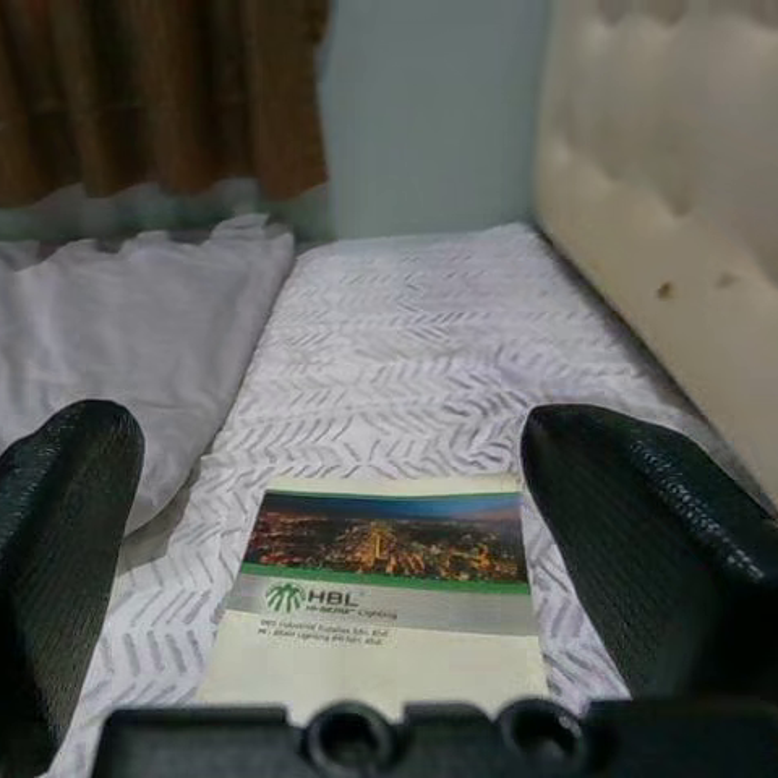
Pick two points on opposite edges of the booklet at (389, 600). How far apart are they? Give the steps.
Physical span ≈ 20.4 cm
Edge pixels: (226, 603), (530, 598)
Span in pixels = √((530 − 226)² + (603 − 598)²) = 304 px
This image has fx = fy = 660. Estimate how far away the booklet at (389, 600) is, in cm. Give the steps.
Depth = focal length × physical span ÷ span in pixels = 660 × 20.4 ÷ 304 = 44.3 cm
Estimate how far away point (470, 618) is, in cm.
42.4
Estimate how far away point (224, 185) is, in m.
1.073
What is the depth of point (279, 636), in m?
0.429
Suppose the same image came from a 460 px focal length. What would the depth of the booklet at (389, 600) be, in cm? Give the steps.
Depth = focal length × physical span ÷ span in pixels = 460 × 20.4 ÷ 304 = 30.9 cm
